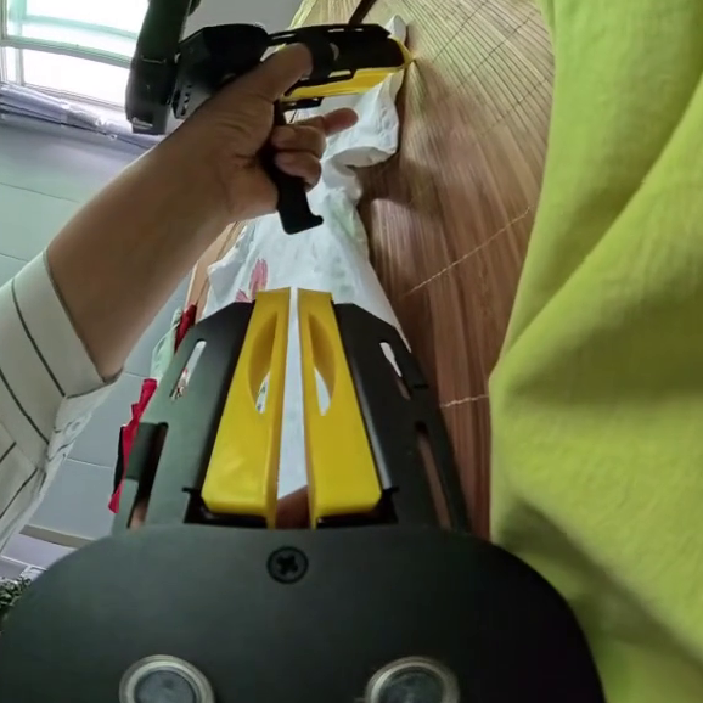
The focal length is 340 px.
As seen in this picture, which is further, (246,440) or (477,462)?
(477,462)

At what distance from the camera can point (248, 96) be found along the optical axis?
0.13 meters

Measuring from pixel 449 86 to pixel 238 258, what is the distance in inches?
19.76

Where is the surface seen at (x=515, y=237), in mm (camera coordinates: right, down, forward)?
(73, -47, 135)

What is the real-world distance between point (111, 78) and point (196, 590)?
112.12 inches

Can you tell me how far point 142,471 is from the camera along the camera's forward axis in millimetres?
61

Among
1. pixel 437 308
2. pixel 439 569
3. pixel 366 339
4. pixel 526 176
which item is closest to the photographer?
pixel 439 569

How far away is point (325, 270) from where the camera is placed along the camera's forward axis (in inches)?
10.72

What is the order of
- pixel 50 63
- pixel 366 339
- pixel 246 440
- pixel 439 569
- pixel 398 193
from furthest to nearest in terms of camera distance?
pixel 50 63
pixel 398 193
pixel 366 339
pixel 246 440
pixel 439 569

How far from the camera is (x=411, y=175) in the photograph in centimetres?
20.6

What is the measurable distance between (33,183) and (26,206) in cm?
21.3

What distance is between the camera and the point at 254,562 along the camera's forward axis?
4.8cm

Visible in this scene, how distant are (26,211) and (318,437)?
2.72 metres

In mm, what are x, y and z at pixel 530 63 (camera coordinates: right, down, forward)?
(100, -141, 122)

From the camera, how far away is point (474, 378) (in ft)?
0.48

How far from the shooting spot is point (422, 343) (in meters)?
0.18

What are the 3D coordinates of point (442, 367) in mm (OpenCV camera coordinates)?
(44, 8, 164)

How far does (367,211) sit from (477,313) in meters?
0.14

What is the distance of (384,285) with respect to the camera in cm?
21.6

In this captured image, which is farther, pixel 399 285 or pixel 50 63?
pixel 50 63

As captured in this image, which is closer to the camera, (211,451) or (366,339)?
(211,451)

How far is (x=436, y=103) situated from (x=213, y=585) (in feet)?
0.86

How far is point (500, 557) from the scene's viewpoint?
0.05 meters
